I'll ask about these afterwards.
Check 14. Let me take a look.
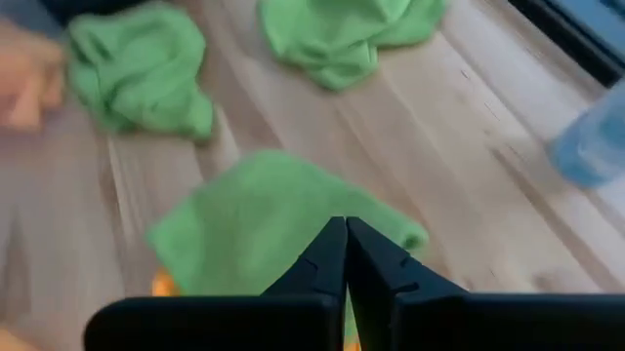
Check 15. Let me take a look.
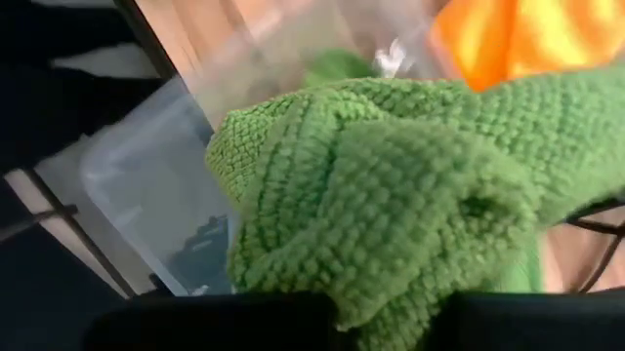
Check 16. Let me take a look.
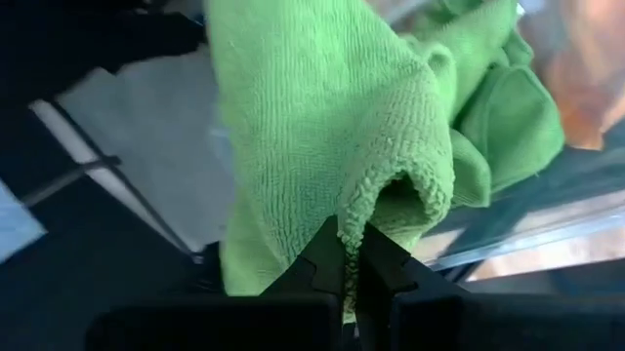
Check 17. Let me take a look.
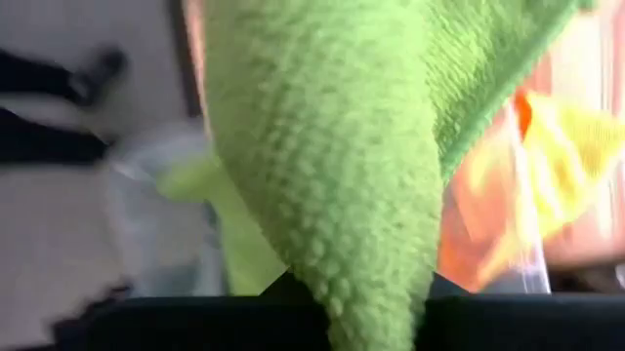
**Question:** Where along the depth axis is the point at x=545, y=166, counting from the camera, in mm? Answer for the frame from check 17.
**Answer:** About 304 millimeters

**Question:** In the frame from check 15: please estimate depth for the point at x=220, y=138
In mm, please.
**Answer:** About 97 millimeters

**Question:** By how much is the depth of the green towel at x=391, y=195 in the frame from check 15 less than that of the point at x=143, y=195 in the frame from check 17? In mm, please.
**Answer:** 287 millimeters

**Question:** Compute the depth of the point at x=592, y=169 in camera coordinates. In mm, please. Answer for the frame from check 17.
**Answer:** About 305 millimeters

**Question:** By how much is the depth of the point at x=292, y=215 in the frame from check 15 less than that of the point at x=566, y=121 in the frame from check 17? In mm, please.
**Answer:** 246 millimeters

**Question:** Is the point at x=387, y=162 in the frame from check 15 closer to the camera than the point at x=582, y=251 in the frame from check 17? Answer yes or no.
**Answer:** Yes

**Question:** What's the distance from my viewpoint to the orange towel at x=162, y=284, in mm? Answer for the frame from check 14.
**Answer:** About 265 millimeters

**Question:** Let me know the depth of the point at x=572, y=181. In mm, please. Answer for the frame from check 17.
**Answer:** About 305 millimeters

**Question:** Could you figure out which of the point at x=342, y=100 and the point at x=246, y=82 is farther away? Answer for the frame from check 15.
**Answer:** The point at x=246, y=82

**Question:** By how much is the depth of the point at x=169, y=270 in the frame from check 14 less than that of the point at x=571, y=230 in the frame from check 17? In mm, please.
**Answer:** 86 millimeters

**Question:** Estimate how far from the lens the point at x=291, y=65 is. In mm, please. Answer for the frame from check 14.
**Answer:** About 372 millimeters

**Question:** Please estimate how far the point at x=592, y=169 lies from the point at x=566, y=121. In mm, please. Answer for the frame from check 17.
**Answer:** About 53 millimeters

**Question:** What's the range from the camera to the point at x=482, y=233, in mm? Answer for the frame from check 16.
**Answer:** About 251 millimeters

